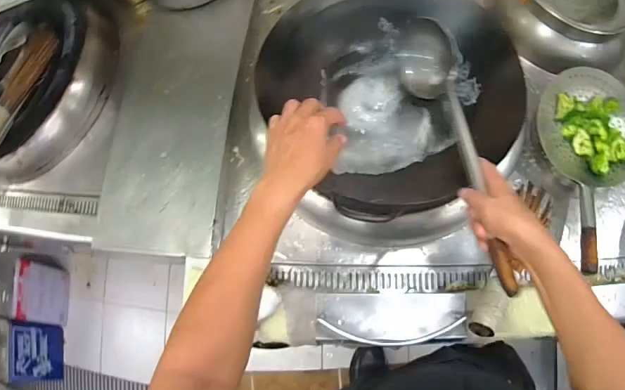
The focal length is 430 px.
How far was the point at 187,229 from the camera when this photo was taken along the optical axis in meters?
0.81

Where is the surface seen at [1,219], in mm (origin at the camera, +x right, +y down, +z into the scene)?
(-851, 81, 944)

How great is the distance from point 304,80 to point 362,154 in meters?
0.18

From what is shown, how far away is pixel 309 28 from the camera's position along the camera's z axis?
29.18 inches

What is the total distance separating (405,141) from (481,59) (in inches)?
8.35

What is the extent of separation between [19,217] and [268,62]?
30.60 inches

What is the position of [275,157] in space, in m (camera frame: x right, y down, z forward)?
(-0.043, -0.043, 0.500)

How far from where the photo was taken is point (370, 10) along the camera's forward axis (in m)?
0.73

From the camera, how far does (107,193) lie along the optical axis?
2.836ft

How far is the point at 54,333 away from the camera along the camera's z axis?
1.59 meters

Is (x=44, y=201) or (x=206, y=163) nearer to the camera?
(x=206, y=163)

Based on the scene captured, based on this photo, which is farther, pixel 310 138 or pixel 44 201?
pixel 44 201

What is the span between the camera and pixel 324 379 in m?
1.46

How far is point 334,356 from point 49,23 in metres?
1.43

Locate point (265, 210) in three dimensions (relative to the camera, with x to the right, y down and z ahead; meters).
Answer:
(-0.051, 0.016, 0.460)

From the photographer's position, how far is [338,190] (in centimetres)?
63.0

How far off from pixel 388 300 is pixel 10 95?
3.074 ft

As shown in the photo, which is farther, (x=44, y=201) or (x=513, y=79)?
(x=44, y=201)

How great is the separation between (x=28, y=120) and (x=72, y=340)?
3.972 ft

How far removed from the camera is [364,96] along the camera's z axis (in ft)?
2.50

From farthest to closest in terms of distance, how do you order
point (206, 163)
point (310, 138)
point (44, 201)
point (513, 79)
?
point (44, 201)
point (206, 163)
point (513, 79)
point (310, 138)

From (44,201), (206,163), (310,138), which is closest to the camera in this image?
(310,138)

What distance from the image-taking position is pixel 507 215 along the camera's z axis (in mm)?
459
